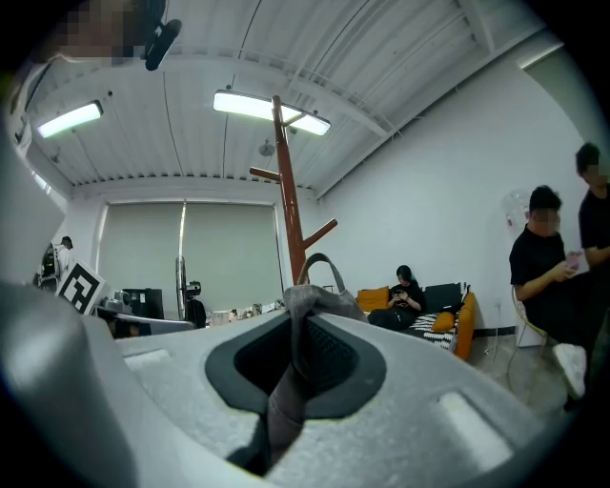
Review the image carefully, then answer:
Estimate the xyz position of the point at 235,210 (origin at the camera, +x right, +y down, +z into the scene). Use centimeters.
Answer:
(-128.3, -59.0, 251.8)

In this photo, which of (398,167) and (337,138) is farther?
(337,138)

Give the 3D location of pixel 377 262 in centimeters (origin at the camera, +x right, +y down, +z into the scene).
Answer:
(108.7, 31.1, 197.9)

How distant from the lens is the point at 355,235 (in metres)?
2.362

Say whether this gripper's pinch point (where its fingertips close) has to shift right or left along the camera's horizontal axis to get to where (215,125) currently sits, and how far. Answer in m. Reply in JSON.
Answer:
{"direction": "left", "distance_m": 1.056}

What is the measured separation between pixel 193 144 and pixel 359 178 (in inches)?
100.99

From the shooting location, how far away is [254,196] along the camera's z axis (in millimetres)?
2544

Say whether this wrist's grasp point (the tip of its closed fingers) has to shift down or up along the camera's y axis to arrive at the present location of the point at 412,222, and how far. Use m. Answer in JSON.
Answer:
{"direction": "up", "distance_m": 0.290}

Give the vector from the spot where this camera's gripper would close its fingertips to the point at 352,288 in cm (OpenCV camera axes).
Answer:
(84.6, 76.7, 227.9)

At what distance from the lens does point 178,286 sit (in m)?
1.243

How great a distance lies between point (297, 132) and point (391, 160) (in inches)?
53.45

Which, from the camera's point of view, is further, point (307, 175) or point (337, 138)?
point (307, 175)

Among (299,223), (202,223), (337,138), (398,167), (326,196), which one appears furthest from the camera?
(326,196)

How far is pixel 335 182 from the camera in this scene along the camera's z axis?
8.343ft

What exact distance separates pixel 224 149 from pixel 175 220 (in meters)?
1.461

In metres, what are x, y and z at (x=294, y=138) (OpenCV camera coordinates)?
(-0.130, -1.435, 1.753)

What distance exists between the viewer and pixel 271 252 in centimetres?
263.8

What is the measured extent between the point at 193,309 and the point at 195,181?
80.34 inches

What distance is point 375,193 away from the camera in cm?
199.7

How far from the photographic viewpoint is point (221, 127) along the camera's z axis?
1338mm

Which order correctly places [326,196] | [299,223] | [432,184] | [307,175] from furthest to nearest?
1. [326,196]
2. [307,175]
3. [432,184]
4. [299,223]

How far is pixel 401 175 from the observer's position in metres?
1.607

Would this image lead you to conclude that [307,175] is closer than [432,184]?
No

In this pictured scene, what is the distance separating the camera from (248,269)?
93.60 inches

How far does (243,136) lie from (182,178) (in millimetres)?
1382

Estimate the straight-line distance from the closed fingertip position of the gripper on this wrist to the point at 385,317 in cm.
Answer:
144.1

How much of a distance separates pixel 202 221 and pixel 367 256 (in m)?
2.827
